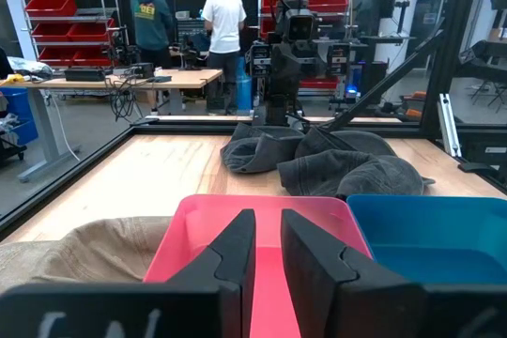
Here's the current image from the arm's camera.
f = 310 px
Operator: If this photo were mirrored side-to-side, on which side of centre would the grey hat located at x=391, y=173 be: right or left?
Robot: left
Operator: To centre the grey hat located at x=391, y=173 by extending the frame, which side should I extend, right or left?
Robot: right
